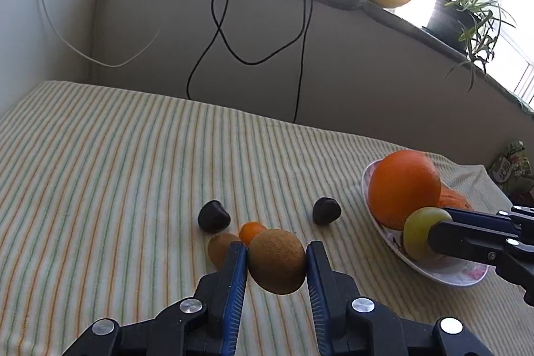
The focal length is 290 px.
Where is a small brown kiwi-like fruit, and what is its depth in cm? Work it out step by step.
Pixel: (276, 252)
Opposite edges: (276, 228), (276, 293)
Size in pixels = 293 - 228 = 65 px
Physical size ~ 2.7 cm
Distance from the camera = focal length * physical size / size in pixels = 290 * 2.7 / 65 = 12.0 cm
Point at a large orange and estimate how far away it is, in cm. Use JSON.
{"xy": [405, 183], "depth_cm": 21.4}
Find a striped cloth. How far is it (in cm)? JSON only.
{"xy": [64, 224], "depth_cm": 17.2}
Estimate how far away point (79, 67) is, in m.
0.406
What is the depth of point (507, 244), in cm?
10.3
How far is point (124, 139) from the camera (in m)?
0.258
